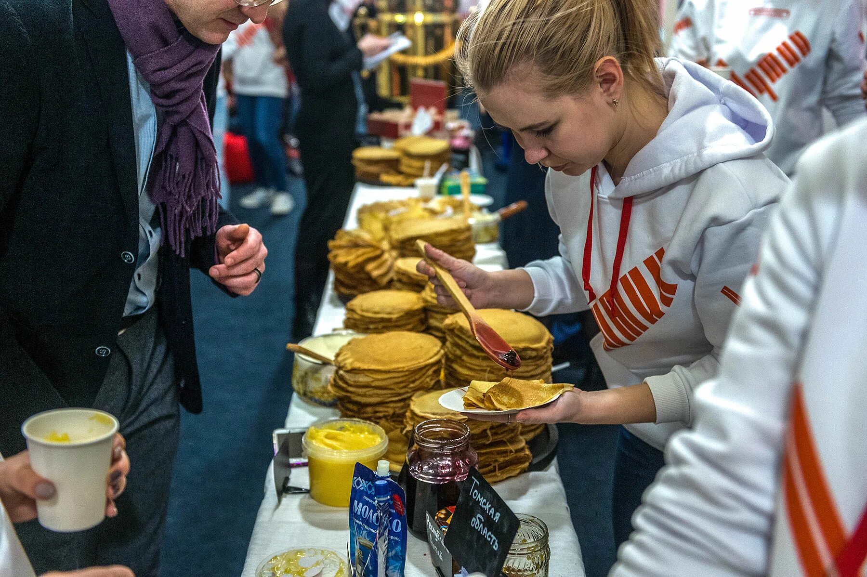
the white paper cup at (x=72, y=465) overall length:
0.4 feet
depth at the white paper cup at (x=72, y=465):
3.9 feet
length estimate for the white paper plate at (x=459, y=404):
0.5 feet
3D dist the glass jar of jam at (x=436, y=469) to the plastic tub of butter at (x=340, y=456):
0.5 feet
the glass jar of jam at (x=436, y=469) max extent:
0.5 feet
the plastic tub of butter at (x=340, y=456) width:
0.4 feet
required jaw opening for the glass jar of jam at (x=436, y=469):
0.3 feet
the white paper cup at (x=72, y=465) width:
0.3 feet
